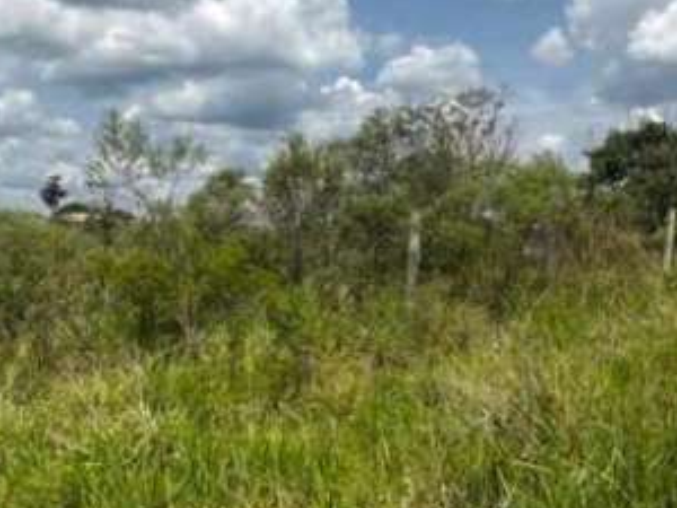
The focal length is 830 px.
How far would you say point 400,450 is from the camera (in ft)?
10.7

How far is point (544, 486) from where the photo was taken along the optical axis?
2767 millimetres

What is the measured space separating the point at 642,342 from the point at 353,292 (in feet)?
19.9

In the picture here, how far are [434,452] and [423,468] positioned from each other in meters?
0.14

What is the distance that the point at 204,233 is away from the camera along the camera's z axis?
11071 mm

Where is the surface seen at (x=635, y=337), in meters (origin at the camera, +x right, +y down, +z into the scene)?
(1.92, 0.54, 5.20)

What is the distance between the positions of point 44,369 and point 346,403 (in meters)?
2.88

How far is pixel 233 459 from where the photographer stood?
3.54 m

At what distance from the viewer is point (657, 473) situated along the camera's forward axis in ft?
9.47

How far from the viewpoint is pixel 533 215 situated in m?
13.6

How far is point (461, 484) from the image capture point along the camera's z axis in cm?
295

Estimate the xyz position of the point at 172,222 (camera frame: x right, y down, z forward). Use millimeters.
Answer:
(-2088, -378, 10894)

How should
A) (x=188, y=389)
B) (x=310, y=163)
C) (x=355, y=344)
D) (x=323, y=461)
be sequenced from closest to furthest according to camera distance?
1. (x=323, y=461)
2. (x=188, y=389)
3. (x=355, y=344)
4. (x=310, y=163)

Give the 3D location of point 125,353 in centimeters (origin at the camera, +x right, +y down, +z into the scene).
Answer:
(-168, 80, 674)

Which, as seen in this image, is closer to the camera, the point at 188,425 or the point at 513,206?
the point at 188,425

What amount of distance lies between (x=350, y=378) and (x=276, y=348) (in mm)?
1305

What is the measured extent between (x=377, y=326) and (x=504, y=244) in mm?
4937

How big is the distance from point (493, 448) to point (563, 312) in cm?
438

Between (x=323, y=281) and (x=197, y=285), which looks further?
(x=323, y=281)

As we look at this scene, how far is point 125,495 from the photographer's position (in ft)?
10.7

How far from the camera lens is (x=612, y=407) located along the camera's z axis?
3368mm

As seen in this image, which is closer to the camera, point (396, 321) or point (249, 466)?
point (249, 466)

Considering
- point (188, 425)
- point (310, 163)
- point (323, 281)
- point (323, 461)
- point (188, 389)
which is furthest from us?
point (310, 163)
